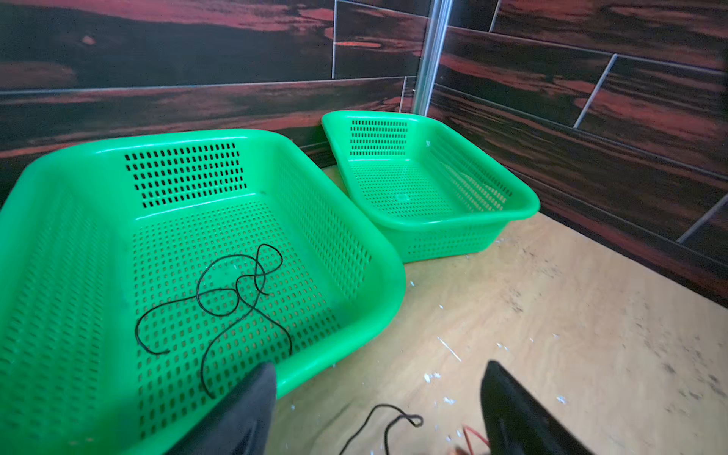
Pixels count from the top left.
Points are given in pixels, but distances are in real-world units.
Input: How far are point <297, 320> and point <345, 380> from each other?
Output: 7.6 centimetres.
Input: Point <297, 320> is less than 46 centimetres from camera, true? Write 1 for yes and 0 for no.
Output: 1
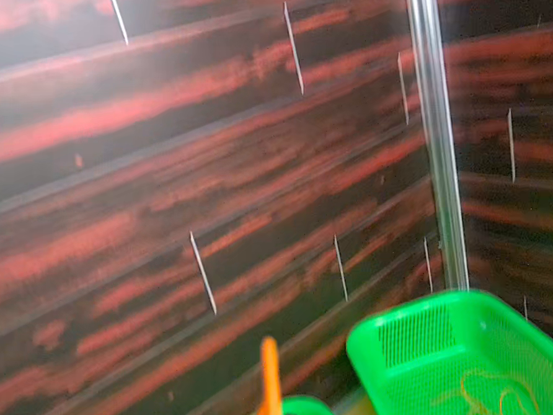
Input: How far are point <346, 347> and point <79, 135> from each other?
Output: 53.6 centimetres.
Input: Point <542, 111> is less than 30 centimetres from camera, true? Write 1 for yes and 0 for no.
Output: 0
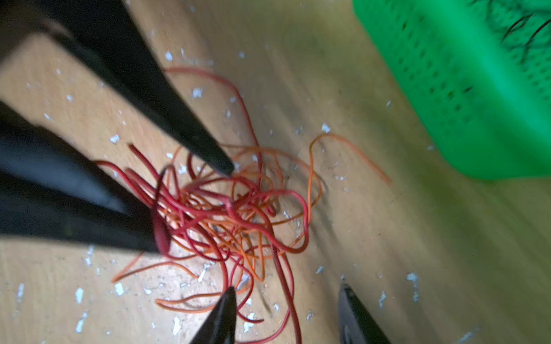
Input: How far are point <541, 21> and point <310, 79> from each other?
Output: 20.5 centimetres.
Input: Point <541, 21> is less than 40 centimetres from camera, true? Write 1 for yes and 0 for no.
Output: 1
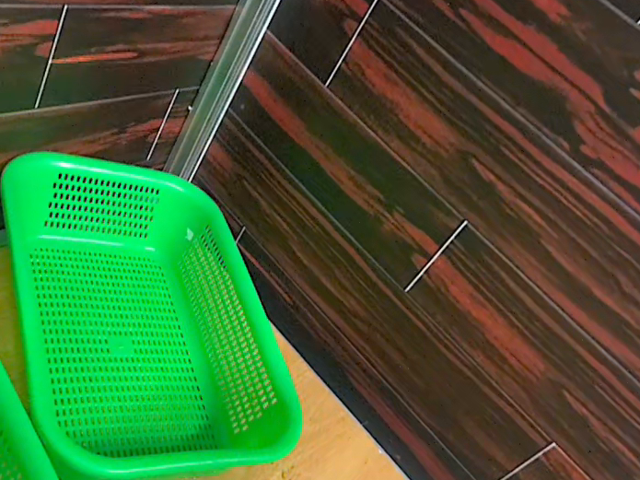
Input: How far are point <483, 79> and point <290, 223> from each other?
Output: 28.9 centimetres.
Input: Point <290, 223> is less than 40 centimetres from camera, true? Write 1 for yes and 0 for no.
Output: 0
